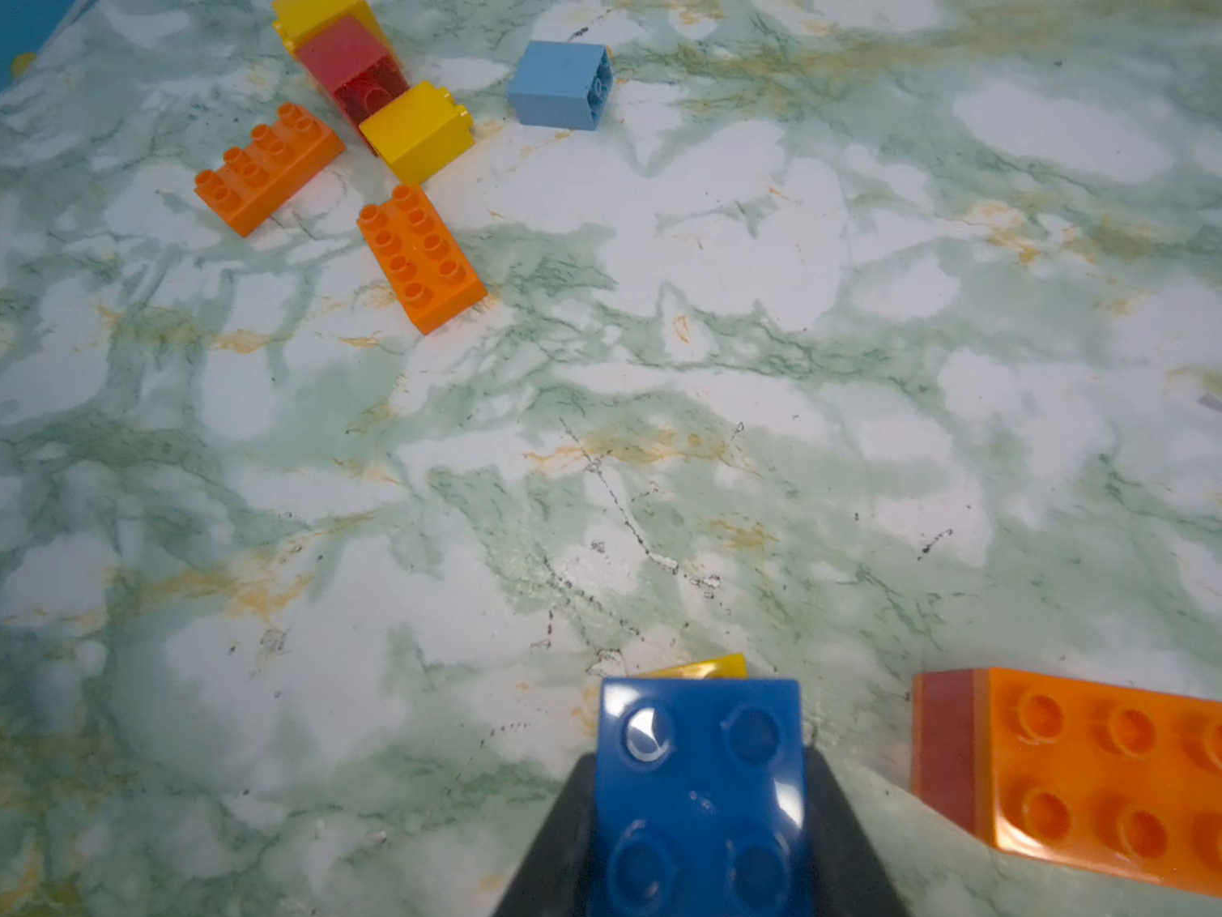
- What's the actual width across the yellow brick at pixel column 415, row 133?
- Close to 0.042 metres.
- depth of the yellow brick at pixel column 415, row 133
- The yellow brick at pixel column 415, row 133 sits about 0.249 metres away.
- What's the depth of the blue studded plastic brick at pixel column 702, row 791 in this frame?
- Maybe 0.081 metres.
